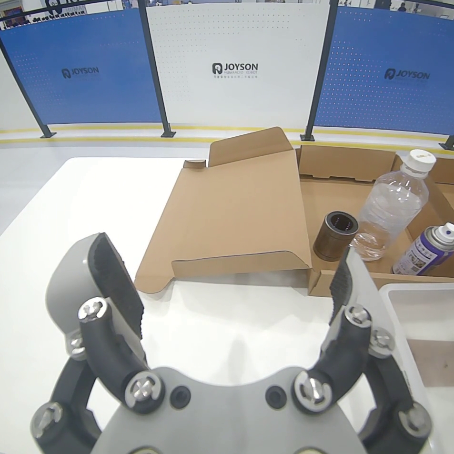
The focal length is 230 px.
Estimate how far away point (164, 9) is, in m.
1.719
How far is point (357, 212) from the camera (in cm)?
45.1
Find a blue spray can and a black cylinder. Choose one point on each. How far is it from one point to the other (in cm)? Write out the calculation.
Blue spray can: at (425, 250), depth ≈ 29.3 cm
Black cylinder: at (334, 235), depth ≈ 33.4 cm
Offset in the image plane ≈ 10.8 cm
Depth offset = 33.4 - 29.3 = 4.1 cm
Distance = sqrt(offset in the image plane^2 + depth offset^2) = sqrt(10.8^2 + 4.1^2) = 11.6 cm
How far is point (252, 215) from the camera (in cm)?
39.4
